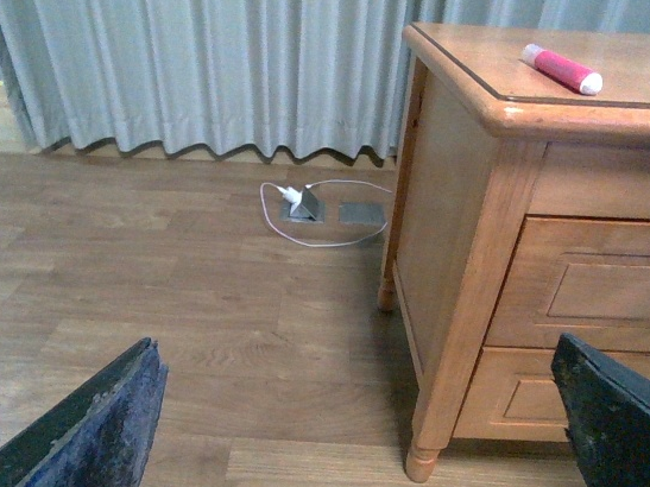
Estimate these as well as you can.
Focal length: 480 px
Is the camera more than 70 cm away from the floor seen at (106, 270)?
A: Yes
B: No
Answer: A
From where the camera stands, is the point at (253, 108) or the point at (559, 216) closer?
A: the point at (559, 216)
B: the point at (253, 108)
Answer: A
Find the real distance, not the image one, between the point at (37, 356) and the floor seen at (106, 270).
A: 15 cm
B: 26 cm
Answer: B
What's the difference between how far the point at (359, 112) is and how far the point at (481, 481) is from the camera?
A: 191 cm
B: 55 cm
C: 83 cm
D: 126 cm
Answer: C
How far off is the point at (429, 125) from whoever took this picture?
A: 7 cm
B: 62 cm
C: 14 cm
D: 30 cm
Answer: B
